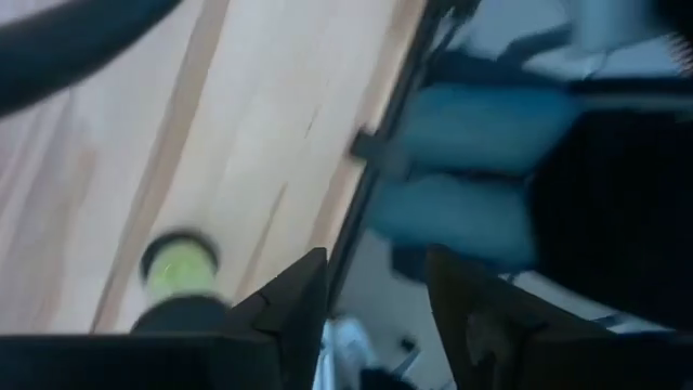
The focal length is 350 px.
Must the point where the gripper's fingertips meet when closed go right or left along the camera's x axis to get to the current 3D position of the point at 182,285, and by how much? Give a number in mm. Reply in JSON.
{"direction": "left", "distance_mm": 108}

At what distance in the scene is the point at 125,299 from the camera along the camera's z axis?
21.8 cm

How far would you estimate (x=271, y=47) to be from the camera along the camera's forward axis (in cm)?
22.7

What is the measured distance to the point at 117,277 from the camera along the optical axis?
0.701 ft

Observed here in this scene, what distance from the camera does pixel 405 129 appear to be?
28.6 cm

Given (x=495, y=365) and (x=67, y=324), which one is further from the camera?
(x=67, y=324)

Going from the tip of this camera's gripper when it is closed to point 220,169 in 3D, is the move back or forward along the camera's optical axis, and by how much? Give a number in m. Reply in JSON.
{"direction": "forward", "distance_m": 0.119}

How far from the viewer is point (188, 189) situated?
0.222 meters

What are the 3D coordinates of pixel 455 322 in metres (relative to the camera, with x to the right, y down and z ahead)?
(0.026, 0.030, 0.084)

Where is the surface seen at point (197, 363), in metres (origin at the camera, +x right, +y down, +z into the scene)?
(-0.015, 0.017, 0.035)

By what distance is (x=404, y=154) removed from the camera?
281mm

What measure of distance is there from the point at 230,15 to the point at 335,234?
0.545 ft

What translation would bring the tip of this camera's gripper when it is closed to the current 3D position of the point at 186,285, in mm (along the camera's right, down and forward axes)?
(-106, 32, 97)

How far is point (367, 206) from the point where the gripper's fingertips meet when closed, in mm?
175

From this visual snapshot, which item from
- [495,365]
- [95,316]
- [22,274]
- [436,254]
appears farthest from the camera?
[95,316]

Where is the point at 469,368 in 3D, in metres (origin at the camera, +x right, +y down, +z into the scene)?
(0.027, 0.038, 0.078)

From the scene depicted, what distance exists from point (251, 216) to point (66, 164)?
0.107 meters

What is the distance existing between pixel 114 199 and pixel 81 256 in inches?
1.48

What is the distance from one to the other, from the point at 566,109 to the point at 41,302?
0.550m

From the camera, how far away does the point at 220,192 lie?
231mm

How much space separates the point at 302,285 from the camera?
7.6cm

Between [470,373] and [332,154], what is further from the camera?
[332,154]

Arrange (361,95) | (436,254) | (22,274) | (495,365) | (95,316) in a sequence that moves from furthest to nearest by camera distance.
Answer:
1. (361,95)
2. (95,316)
3. (22,274)
4. (436,254)
5. (495,365)

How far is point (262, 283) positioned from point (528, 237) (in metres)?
0.394

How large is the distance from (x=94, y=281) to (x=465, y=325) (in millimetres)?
222

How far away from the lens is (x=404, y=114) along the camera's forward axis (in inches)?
11.13

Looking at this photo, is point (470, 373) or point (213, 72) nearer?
point (470, 373)
